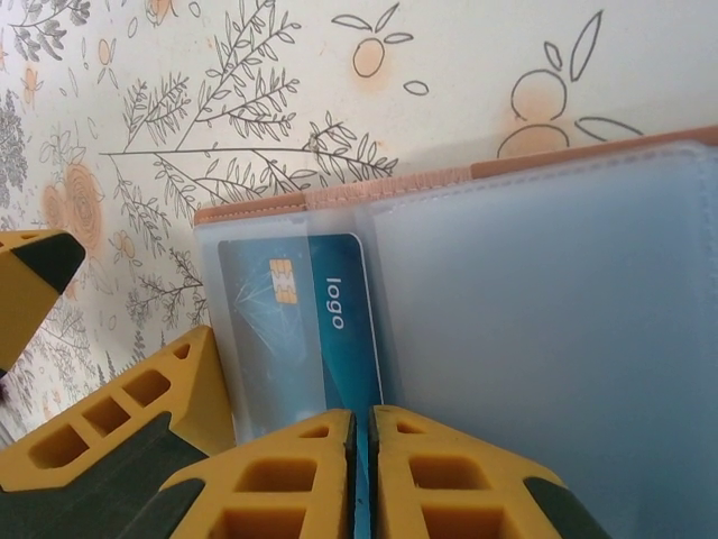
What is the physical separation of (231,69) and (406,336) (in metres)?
0.092

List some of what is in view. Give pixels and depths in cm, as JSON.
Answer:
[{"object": "card holder", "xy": [540, 337], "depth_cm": 7.4}, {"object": "floral table cover", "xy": [281, 90], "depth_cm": 11.6}, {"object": "credit card", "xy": [301, 320], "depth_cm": 10.7}]

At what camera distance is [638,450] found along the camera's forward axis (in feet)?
0.227

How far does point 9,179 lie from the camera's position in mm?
281

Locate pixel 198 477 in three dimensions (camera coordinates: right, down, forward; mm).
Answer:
(-24, 31, 64)

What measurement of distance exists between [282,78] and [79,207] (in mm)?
158

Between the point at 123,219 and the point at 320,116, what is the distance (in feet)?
0.400

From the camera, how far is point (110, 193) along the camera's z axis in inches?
7.54

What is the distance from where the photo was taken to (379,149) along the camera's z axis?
10.0 centimetres

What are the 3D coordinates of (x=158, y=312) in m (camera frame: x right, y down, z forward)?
(-0.084, 0.018, 0.183)

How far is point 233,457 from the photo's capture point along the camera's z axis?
0.070 m

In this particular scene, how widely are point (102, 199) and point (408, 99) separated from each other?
0.539 feet

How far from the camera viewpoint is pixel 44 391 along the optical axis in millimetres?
320

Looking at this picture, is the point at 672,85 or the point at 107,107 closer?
the point at 672,85

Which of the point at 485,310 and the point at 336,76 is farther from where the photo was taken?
the point at 336,76

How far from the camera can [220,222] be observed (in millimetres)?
129

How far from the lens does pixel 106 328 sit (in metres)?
0.223

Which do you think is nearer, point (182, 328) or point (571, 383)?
point (571, 383)
